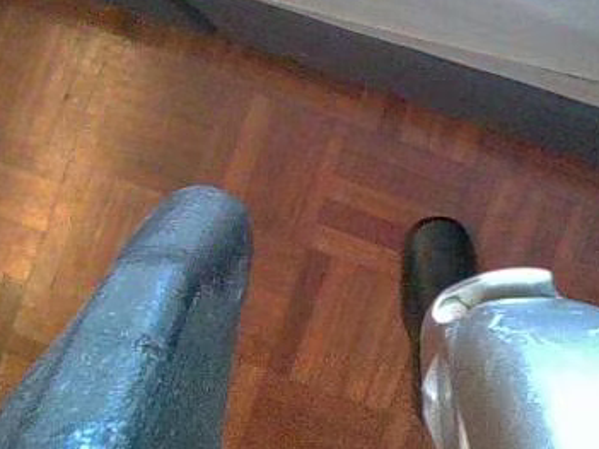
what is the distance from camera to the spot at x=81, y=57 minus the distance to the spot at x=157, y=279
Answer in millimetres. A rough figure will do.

by 627 millimetres

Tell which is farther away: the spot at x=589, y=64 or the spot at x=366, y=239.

The spot at x=366, y=239 is more distant.

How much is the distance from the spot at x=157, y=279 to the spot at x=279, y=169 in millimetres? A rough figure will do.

Straight line: 604 millimetres.

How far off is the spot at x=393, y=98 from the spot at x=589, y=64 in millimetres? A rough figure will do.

I'd say 352 millimetres.

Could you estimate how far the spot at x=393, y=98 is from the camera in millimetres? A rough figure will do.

Maybe 648 millimetres.

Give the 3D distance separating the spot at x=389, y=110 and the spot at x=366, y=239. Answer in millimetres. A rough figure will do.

Somewhere around 129 millimetres.

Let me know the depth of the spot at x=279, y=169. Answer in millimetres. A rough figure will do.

Maybe 674 millimetres.

